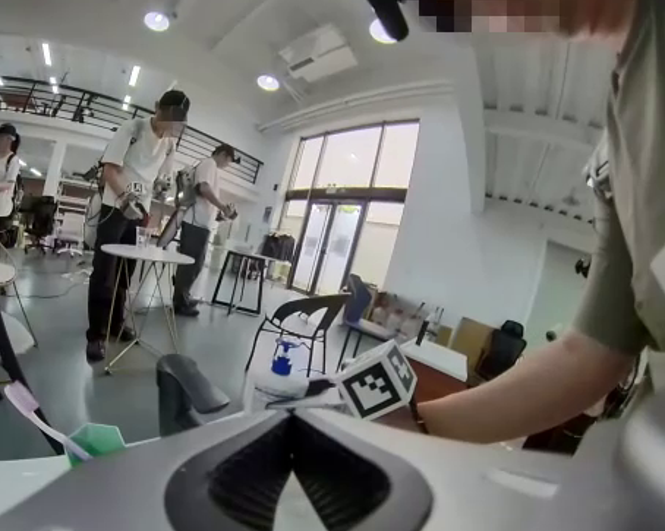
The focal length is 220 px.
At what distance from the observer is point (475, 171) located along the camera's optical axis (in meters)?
2.391

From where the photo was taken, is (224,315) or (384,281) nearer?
(224,315)

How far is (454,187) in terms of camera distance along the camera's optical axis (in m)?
3.612

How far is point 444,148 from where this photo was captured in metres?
3.773

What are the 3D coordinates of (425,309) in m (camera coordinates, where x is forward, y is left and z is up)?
(3.504, -1.513, -0.667)

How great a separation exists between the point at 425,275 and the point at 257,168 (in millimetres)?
5427

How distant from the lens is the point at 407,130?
452.7cm

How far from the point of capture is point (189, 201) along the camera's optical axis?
5.963ft

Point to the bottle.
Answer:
(280, 372)

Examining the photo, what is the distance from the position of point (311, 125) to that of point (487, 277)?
540.1 centimetres

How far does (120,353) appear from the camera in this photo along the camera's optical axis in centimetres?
85.2

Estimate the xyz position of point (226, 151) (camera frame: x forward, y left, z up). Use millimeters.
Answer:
(2009, 1015, 1205)

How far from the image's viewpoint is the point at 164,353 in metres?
1.081

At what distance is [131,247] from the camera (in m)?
0.870

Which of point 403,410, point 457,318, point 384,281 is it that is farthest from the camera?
point 384,281

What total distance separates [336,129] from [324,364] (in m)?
5.860

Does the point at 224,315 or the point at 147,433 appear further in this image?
the point at 224,315

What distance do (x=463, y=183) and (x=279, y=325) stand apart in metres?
3.809
